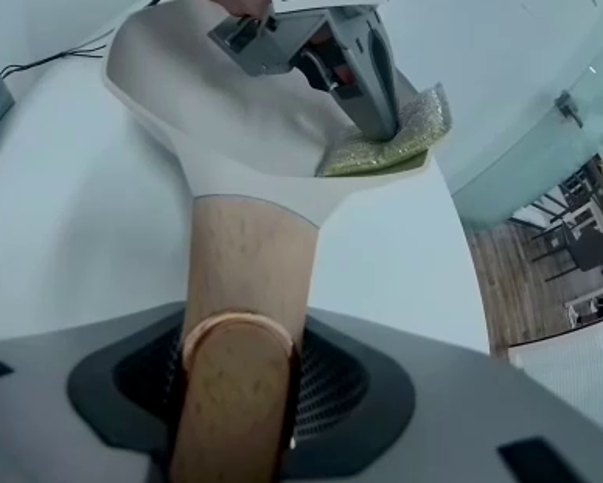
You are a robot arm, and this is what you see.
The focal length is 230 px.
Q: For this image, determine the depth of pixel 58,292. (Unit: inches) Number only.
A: 4.3
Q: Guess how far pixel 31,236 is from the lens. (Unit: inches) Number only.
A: 4.3
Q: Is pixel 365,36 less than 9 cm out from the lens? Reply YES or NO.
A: NO
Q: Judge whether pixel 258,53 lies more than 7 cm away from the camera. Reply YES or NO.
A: YES
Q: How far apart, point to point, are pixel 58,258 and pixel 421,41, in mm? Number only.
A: 953
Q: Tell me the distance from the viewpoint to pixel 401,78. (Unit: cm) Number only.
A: 22.8
